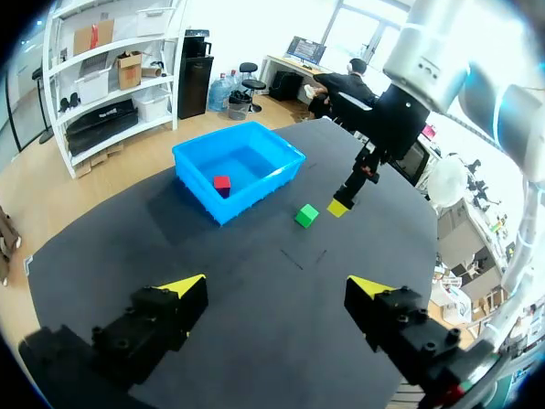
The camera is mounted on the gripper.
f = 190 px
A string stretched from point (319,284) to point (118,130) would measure 180.4 centimeters.
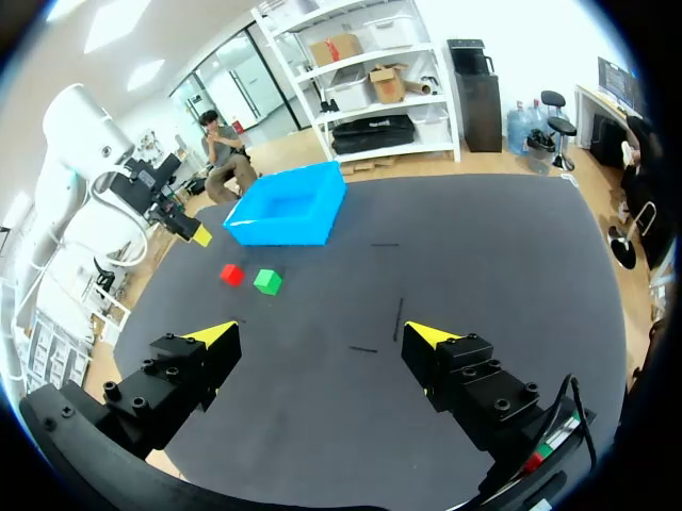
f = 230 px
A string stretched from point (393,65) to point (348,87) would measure 40.1 centimeters.
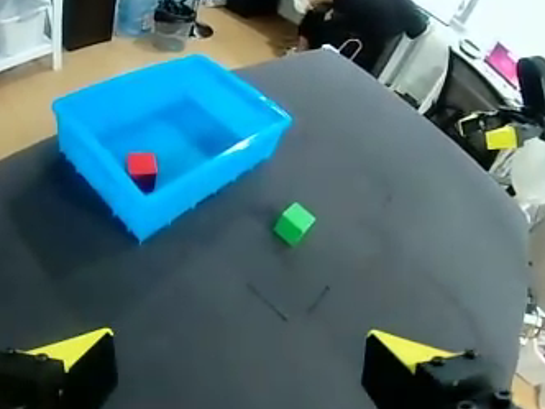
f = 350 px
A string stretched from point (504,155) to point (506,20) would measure 193.2 centimeters.
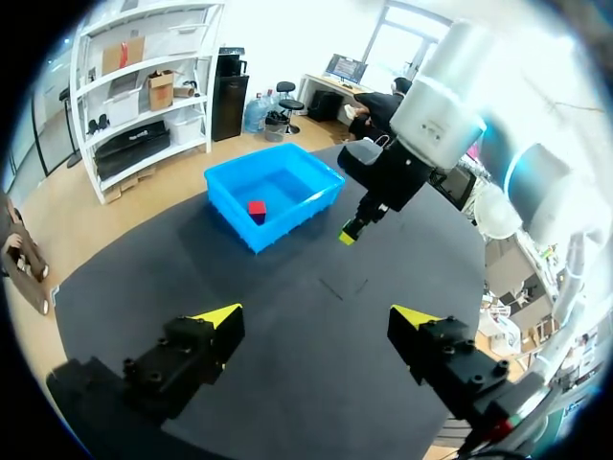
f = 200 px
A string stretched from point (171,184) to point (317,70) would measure 234.8 centimeters.
